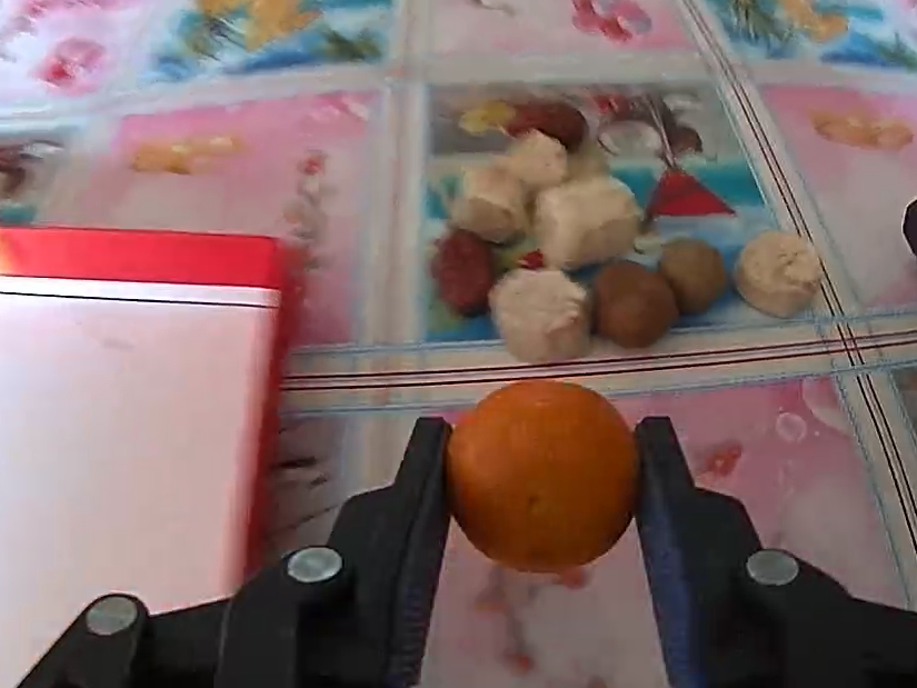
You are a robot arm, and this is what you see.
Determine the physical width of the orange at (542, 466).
2.9 cm
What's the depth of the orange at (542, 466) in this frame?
9.6 cm
